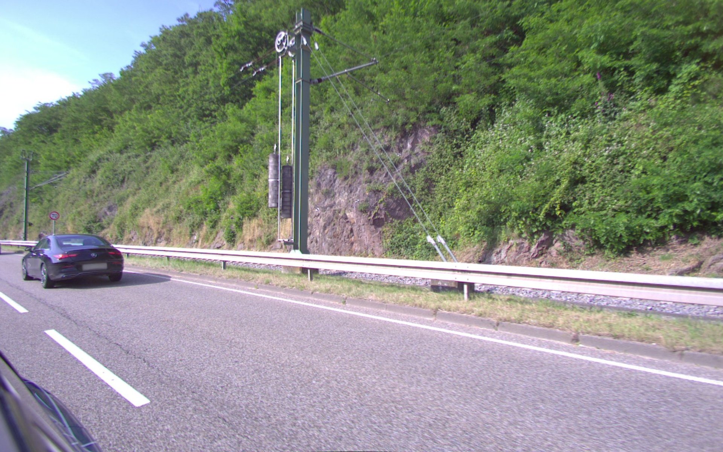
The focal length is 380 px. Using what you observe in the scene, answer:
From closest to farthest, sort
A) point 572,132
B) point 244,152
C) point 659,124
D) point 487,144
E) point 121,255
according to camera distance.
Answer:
point 121,255 < point 659,124 < point 572,132 < point 487,144 < point 244,152

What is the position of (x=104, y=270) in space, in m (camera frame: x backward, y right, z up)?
(-9.08, -6.09, -1.07)

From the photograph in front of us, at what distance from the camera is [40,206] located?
2271 inches

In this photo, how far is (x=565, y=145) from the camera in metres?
13.9

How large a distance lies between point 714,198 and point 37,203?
74.7 metres

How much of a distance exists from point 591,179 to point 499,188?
9.27ft

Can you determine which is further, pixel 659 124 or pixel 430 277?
pixel 659 124

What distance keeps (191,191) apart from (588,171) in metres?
30.3

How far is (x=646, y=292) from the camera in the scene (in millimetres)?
4658

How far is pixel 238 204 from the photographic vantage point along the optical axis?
25.9 metres

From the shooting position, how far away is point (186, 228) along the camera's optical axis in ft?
104

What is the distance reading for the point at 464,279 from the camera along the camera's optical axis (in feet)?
20.3

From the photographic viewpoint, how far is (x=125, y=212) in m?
40.5

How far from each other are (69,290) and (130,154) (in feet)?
153

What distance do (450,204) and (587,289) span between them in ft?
40.9

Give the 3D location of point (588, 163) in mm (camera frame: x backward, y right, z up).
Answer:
(-12412, 7681, 1955)

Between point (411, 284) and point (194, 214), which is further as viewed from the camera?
point (194, 214)

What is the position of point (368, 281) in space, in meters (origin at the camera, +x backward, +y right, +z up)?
(-9.56, 0.33, -1.42)

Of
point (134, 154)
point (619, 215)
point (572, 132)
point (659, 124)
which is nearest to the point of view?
point (659, 124)

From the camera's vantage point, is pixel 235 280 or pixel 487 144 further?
pixel 487 144

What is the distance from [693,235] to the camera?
35.0 ft

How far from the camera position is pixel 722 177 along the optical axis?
31.1ft

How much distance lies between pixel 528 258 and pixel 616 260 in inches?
101
